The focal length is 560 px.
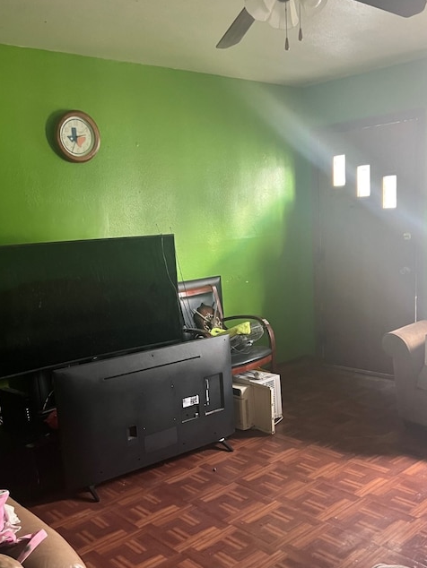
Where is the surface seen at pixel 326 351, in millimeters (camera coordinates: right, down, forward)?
(1019, 614, 5004)

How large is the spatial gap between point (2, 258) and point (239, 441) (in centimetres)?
177

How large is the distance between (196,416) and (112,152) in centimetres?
178

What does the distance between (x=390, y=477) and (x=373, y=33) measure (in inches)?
102

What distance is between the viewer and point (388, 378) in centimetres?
448

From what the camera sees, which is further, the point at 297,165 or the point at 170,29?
the point at 297,165

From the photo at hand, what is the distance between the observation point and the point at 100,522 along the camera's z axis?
258 cm

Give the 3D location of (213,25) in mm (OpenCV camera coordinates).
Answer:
(-1, -1376, 3076)

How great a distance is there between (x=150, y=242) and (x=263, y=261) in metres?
1.51

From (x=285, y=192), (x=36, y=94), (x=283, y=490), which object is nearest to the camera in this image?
(x=283, y=490)

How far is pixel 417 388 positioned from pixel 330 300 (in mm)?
1687

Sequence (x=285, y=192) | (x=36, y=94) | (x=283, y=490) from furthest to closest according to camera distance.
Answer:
(x=285, y=192) → (x=36, y=94) → (x=283, y=490)

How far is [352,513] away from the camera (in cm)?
251

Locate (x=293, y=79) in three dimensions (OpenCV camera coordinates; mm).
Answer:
(643, -1632, 4565)

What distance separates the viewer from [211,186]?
4.27 metres

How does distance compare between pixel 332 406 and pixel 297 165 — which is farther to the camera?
pixel 297 165

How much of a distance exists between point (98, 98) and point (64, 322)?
4.92ft

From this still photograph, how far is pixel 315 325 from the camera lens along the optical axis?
5.11 meters

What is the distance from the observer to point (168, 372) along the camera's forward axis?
3067 mm

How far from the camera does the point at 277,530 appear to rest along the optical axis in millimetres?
2415

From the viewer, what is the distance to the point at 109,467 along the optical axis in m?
2.86

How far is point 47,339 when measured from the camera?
9.75 feet

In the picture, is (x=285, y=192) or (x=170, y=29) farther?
(x=285, y=192)
